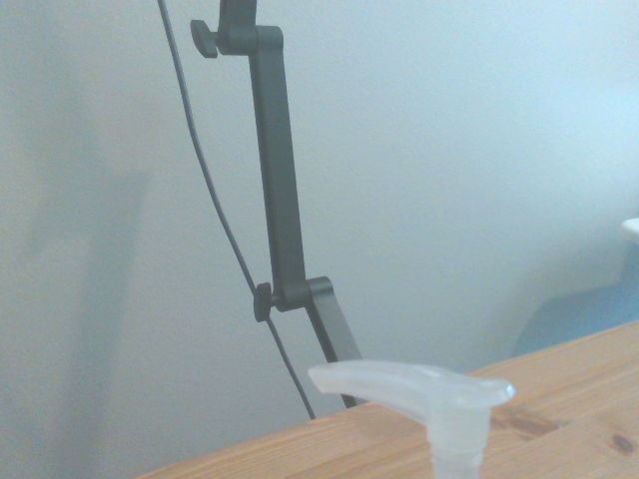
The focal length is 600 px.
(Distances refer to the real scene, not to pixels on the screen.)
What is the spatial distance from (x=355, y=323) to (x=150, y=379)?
0.301 metres

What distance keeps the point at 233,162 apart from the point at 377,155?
209 millimetres

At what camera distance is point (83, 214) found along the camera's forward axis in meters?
0.638

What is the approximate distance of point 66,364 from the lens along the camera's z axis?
68.2cm

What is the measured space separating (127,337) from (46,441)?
147 millimetres

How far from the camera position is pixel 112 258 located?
67.0cm

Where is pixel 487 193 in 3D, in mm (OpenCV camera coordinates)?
(261, -72, 943)

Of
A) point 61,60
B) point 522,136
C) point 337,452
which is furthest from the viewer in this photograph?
point 522,136

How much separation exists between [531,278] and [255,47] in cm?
72.1

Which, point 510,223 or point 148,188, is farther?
point 510,223

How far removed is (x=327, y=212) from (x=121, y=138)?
28.1 centimetres

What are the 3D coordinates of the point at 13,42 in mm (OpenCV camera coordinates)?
(-279, -181, 558)

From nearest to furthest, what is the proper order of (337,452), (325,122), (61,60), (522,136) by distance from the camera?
1. (337,452)
2. (61,60)
3. (325,122)
4. (522,136)

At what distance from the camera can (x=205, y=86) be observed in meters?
0.659

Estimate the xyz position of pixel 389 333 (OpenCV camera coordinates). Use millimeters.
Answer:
(109, 145, 932)

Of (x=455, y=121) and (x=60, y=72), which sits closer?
(x=60, y=72)

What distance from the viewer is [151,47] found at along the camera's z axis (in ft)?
2.034

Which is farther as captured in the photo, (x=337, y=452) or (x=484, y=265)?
(x=484, y=265)

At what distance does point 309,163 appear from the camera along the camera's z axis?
75.9cm

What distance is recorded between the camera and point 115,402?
728 mm

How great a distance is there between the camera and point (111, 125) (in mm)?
625

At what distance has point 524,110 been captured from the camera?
0.923 metres

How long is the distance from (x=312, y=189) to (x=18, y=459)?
1.519 feet
